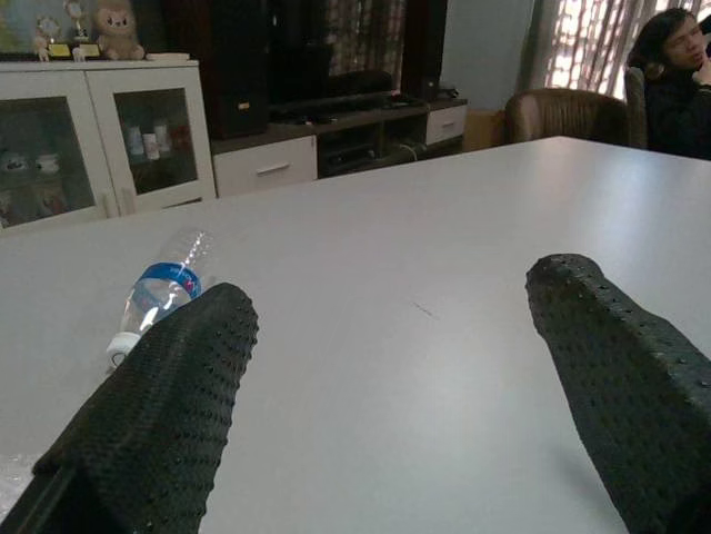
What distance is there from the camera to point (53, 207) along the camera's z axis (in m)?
1.159

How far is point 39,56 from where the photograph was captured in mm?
1194

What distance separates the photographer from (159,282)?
35.6cm

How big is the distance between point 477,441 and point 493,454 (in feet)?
0.040

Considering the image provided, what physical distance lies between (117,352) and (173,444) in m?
0.295

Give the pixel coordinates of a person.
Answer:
(672,67)

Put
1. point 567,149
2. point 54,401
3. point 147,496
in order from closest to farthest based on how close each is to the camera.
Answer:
point 147,496
point 54,401
point 567,149

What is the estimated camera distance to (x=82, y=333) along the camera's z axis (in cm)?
37.0

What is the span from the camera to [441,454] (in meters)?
0.258

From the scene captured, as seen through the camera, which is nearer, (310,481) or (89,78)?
(310,481)

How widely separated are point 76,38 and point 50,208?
51.4 centimetres

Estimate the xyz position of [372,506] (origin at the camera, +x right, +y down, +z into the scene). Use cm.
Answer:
(0.6, 12.2, 22.8)

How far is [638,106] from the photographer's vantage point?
135.2cm

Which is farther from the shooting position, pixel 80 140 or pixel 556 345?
pixel 80 140

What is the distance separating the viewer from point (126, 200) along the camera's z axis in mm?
1267

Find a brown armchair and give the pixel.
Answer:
[567, 111]

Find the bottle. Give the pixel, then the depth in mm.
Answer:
(161, 292), 354 mm

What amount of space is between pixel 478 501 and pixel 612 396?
0.188 metres

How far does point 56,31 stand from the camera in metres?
1.233

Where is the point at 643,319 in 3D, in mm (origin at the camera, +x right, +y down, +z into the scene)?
(45, 9, 72)
